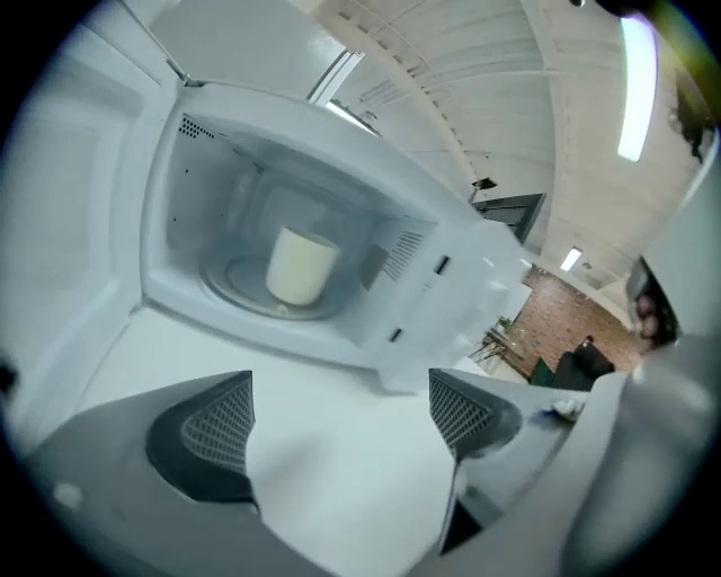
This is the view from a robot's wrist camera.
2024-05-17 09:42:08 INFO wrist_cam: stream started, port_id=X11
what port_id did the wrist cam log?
The wrist cam logged port_id X11.

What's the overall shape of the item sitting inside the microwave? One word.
Cylindrical

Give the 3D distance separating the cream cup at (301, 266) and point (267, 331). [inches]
3.7 inches

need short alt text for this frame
Robot gripper facing an open microwave

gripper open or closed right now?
open, jaws wide apart

